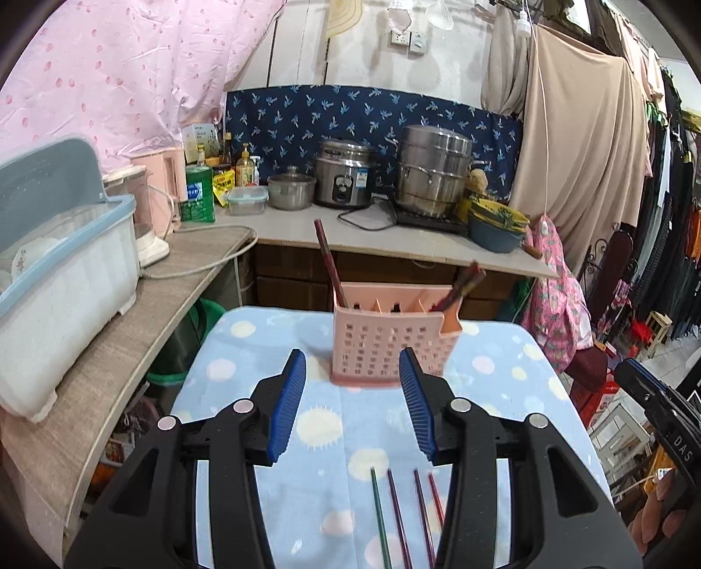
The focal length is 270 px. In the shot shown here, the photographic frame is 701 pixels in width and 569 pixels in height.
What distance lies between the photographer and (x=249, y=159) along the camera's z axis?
1.018 metres

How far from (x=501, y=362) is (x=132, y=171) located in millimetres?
854

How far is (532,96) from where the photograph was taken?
0.794 metres

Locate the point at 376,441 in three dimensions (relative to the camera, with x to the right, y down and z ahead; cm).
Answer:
(3.2, 20.7, 30.8)

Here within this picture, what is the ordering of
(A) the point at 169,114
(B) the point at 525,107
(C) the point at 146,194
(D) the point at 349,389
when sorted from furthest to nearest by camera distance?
(B) the point at 525,107, (A) the point at 169,114, (C) the point at 146,194, (D) the point at 349,389

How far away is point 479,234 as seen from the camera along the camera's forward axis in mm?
866

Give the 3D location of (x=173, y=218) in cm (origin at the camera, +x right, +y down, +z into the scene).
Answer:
(-50.2, -18.6, 62.5)

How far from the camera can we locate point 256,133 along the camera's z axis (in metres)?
1.091

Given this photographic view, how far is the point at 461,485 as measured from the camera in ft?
0.146

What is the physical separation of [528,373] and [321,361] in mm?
392

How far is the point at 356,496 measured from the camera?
0.791 feet

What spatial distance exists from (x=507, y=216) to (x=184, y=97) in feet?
4.114

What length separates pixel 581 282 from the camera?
3.575 ft

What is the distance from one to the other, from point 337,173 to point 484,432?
3.199 feet

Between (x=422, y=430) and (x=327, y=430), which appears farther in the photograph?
(x=327, y=430)

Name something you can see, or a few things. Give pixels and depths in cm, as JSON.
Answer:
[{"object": "L-shaped counter", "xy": [394, 238], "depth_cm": 82.8}, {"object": "cloth", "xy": [495, 372], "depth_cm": 42.1}]

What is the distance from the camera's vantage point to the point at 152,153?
49.3cm

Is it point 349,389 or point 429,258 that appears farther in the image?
point 429,258
